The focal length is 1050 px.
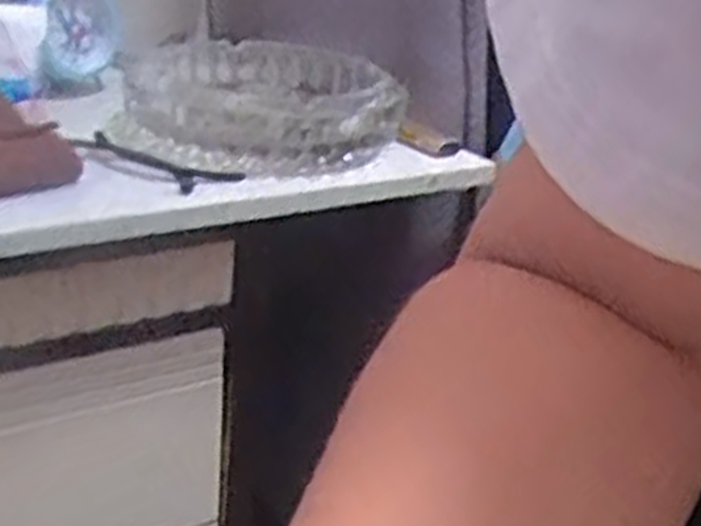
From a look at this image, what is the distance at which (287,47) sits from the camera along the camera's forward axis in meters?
0.809

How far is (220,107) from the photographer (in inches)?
26.07

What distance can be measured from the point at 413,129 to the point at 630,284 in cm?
42.0

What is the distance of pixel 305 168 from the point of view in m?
0.660

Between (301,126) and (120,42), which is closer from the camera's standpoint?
(301,126)

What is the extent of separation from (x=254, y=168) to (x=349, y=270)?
0.134m

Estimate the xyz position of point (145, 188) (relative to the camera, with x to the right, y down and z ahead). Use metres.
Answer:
(-0.120, -0.043, 0.608)

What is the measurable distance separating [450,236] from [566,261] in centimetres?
46.6

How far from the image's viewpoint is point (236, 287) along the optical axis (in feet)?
2.246

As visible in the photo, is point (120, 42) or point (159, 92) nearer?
point (159, 92)

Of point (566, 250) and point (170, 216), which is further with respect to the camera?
point (170, 216)

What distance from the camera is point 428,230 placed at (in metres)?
0.763

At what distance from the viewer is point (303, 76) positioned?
80.2cm

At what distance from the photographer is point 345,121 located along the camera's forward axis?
0.672 metres

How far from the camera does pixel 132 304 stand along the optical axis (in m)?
0.643

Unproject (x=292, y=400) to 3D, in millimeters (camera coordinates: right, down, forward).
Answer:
(-43, 103, 782)

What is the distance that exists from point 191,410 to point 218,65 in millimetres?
256

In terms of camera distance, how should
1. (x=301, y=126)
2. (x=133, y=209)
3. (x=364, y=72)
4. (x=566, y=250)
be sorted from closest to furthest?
(x=566, y=250)
(x=133, y=209)
(x=301, y=126)
(x=364, y=72)

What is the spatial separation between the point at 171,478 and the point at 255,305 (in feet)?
0.451

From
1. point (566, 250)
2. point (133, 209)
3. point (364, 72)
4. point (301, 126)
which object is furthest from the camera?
point (364, 72)

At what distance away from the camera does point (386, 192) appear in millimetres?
707

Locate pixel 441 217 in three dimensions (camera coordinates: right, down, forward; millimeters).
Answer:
(64, -32, 755)
